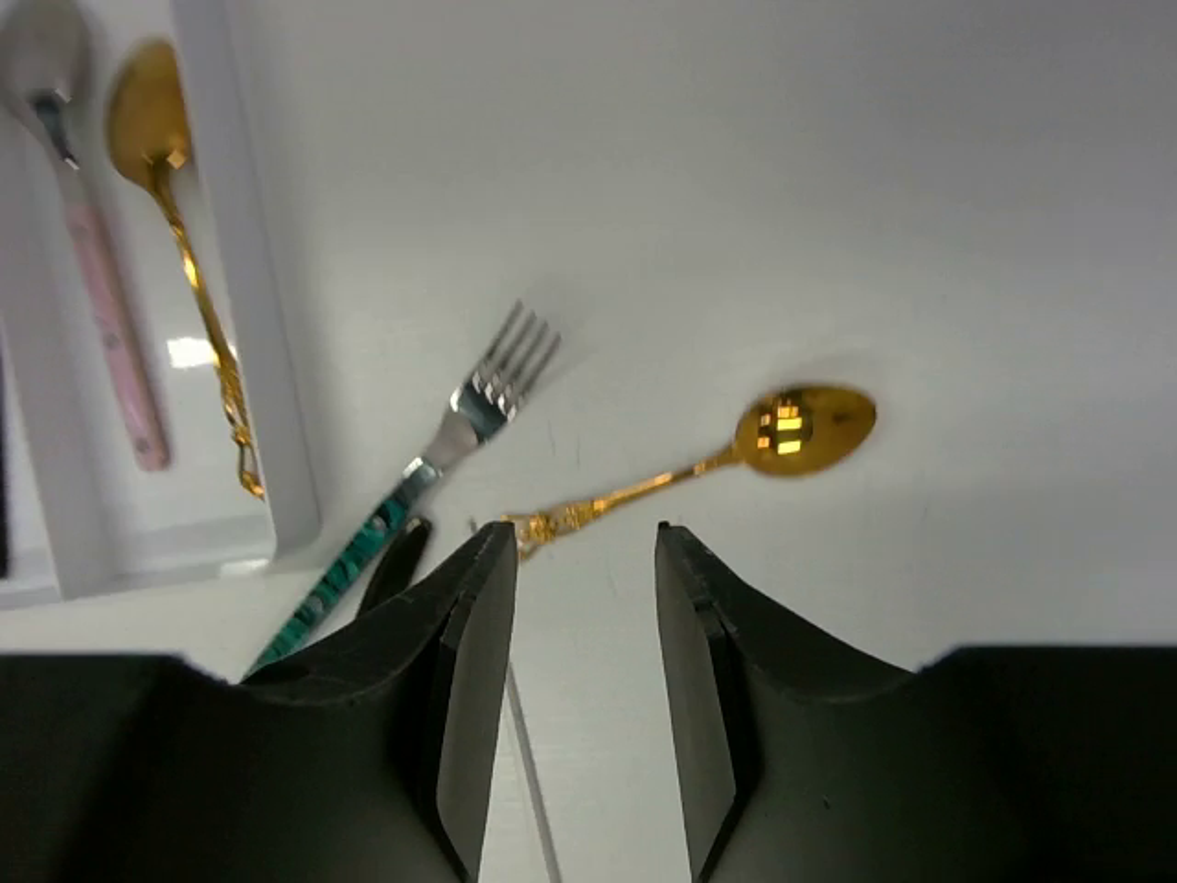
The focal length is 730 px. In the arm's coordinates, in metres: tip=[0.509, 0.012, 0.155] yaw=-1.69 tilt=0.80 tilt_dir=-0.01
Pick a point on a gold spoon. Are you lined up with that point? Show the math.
Gold spoon: at (149, 138)
Where the gripper would land if it went straight down: (628, 468)
Offset right in the picture ≈ -0.195 m
Offset up in the picture ≈ 0.136 m
Picture right, in the arm's axes = (cos(yaw), sin(yaw)) = (cos(-1.69), sin(-1.69)) = (-0.119, -0.993)
Picture up, in the arm's axes = (-sin(yaw), cos(yaw)) = (0.993, -0.119)
Move = offset right · picture right + offset up · picture up = -0.195 · (-0.119, -0.993) + 0.136 · (0.993, -0.119) = (0.158, 0.177) m
Goal = tip + move = (0.509, 0.012) + (0.158, 0.177) = (0.667, 0.189) m
Length of the move = √(0.158² + 0.177²) = 0.237 m
Lined up (within 0.02 m)? 0.237 ≥ 0.02, so no
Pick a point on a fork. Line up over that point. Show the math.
Fork: at (488, 400)
Where the gripper would land if it went straight down: (628, 468)
Offset right in the picture ≈ -0.058 m
Offset up in the picture ≈ 0.028 m
Picture right, in the arm's axes = (cos(yaw), sin(yaw)) = (cos(-1.69), sin(-1.69)) = (-0.119, -0.993)
Picture up, in the arm's axes = (-sin(yaw), cos(yaw)) = (0.993, -0.119)
Move = offset right · picture right + offset up · picture up = -0.058 · (-0.119, -0.993) + 0.028 · (0.993, -0.119) = (0.035, 0.054) m
Goal = tip + move = (0.509, 0.012) + (0.035, 0.054) = (0.544, 0.066) m
Length of the move = √(0.035² + 0.054²) = 0.064 m
Already lined up (within 0.02 m)? 0.064 ≥ 0.02, so no
